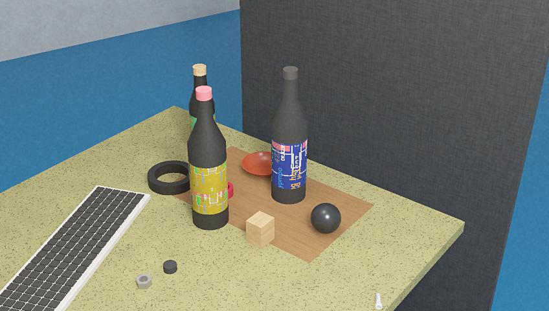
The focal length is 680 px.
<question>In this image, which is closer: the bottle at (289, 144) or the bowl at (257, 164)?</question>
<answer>The bottle.</answer>
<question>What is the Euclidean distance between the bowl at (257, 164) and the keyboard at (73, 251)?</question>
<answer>~0.48 m.</answer>
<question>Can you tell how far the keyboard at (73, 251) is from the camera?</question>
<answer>~1.31 m.</answer>
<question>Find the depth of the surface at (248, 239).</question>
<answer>~1.36 m.</answer>
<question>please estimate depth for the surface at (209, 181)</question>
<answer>~1.34 m.</answer>
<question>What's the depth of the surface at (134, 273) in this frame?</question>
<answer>~1.29 m.</answer>
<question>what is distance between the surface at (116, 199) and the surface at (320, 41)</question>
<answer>~0.72 m.</answer>
